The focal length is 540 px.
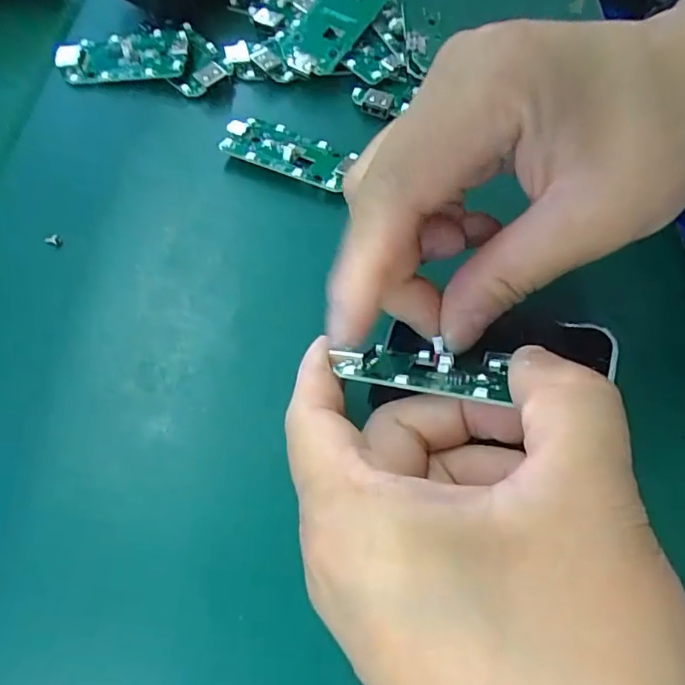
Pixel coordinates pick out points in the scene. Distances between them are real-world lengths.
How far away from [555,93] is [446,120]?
25 millimetres

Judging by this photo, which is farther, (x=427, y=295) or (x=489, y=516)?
(x=427, y=295)

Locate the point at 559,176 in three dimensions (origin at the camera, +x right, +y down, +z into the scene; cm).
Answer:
(5.5, -4.2, 13.8)

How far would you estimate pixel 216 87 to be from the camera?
26.4 cm

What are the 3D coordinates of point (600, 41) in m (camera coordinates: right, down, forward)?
(0.061, -0.071, 0.129)

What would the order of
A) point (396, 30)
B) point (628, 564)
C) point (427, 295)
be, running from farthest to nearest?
1. point (396, 30)
2. point (427, 295)
3. point (628, 564)

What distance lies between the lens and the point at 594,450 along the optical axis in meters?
0.107

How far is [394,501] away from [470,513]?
15mm

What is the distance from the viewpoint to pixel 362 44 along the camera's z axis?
0.895ft

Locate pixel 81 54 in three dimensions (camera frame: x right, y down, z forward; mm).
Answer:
(-130, -143, 270)

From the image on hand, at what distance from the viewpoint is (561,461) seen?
0.352ft

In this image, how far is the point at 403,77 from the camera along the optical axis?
0.889 ft

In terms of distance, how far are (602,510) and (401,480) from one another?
0.039 m

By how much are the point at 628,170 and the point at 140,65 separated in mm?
232

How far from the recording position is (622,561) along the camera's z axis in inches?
3.69

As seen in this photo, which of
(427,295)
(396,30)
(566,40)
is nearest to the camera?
(566,40)

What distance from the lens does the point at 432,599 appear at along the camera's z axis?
0.097 m

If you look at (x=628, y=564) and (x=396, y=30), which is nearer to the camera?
(x=628, y=564)

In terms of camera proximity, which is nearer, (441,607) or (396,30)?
(441,607)

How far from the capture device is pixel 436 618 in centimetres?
9.5

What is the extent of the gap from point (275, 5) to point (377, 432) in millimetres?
263

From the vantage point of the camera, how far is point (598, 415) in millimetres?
113

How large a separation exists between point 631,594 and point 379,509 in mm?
46
